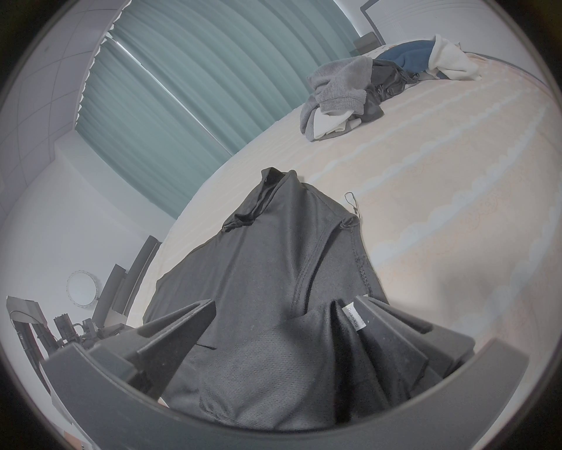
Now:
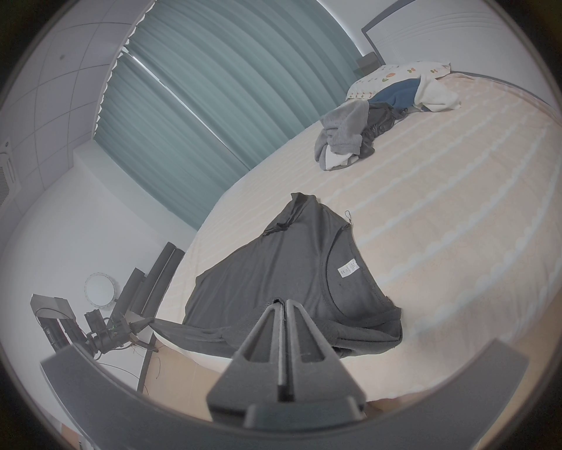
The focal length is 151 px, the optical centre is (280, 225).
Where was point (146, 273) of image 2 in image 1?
[127, 270]
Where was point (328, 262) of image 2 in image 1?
[312, 291]
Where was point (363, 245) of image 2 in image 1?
[388, 265]
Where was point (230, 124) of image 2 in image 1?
[213, 106]
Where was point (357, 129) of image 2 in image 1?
[358, 85]
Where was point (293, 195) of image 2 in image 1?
[264, 172]
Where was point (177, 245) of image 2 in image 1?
[158, 238]
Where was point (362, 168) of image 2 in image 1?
[368, 133]
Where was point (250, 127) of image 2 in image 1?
[234, 109]
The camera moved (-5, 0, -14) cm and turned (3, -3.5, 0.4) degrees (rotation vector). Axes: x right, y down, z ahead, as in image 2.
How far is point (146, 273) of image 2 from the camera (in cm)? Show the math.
In image 1: (127, 270)
Lens distortion: too large to triangulate
Depth ≈ 168.4 cm
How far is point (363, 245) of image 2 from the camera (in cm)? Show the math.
In image 1: (388, 265)
Lens distortion: too large to triangulate
Depth ≈ 23.1 cm
